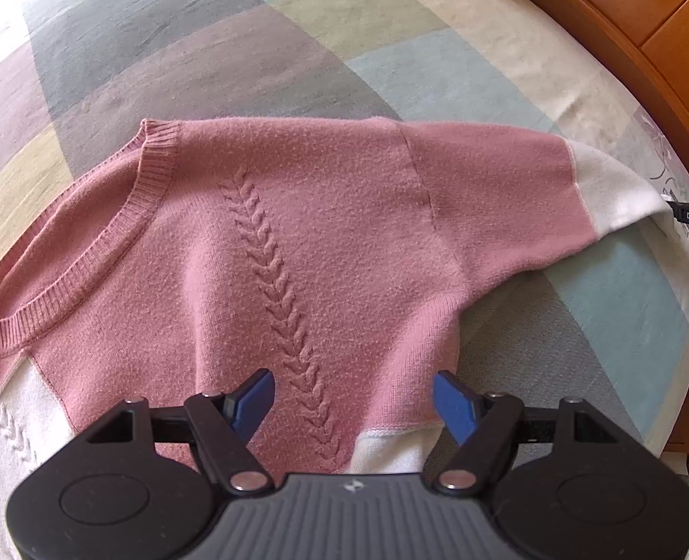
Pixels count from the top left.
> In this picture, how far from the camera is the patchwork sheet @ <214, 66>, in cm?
Approx. 25.1 centimeters.
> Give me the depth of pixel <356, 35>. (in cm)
Approx. 29.2 centimeters.
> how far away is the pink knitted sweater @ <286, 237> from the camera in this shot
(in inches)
Approx. 8.5 inches.
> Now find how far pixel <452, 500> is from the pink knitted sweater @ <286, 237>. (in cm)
Approx. 18.4 centimeters.
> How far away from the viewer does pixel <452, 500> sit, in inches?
Approx. 2.1 inches.
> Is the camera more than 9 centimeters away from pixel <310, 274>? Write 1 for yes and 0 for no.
1
